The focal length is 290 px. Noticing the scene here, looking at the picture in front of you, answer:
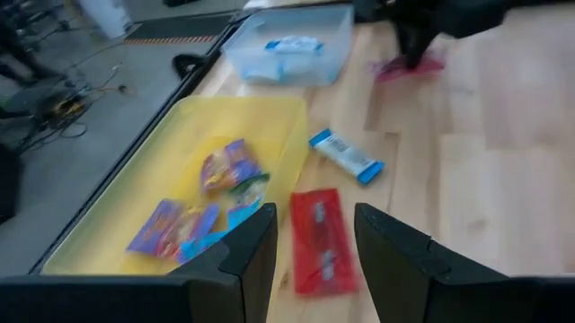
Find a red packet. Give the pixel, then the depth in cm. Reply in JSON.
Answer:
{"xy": [319, 242], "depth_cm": 27.6}

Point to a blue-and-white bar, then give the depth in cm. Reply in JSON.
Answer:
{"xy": [346, 154], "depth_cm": 33.2}

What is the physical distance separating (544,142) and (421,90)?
0.475 ft

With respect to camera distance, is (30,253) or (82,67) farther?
(82,67)

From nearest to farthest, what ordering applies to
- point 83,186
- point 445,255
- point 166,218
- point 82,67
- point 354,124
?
point 445,255 → point 166,218 → point 354,124 → point 83,186 → point 82,67

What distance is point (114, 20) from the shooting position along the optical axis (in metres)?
3.442

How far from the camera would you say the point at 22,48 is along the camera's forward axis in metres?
2.783

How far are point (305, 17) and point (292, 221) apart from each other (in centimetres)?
37.1

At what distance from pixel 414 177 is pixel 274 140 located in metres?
0.177

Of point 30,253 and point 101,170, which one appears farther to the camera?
point 101,170

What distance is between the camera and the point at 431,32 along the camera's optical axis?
340 millimetres

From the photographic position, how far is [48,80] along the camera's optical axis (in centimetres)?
281.6

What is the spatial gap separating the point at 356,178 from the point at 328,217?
0.055m

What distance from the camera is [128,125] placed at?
84.61 inches

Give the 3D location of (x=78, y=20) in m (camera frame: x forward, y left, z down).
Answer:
(3.427, 2.517, -1.717)

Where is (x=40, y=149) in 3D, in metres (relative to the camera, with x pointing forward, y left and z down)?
(2.229, 1.929, -0.115)

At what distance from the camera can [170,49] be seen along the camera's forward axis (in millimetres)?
2872

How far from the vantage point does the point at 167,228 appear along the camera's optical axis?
321mm

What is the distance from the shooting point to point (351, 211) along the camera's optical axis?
29.5 cm
